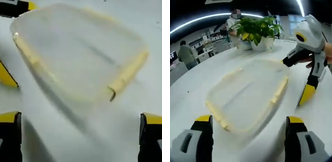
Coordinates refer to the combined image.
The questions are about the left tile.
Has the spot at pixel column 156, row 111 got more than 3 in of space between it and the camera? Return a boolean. true
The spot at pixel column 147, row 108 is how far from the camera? About 0.142 m from the camera.
